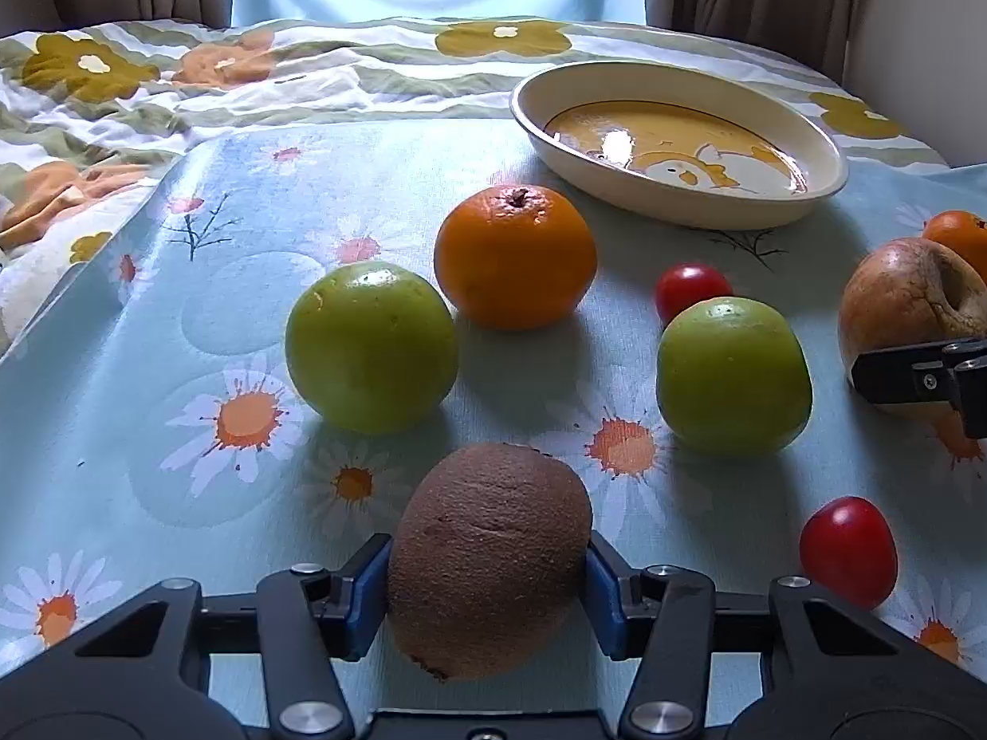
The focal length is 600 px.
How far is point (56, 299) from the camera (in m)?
0.20
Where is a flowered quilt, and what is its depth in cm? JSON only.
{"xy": [50, 137], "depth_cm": 76.1}
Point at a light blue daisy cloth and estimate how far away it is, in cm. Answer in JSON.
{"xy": [143, 439], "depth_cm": 20.0}
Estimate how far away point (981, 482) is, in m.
0.18
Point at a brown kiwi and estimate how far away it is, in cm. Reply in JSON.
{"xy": [493, 529], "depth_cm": 12.8}
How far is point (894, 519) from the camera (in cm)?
17.4
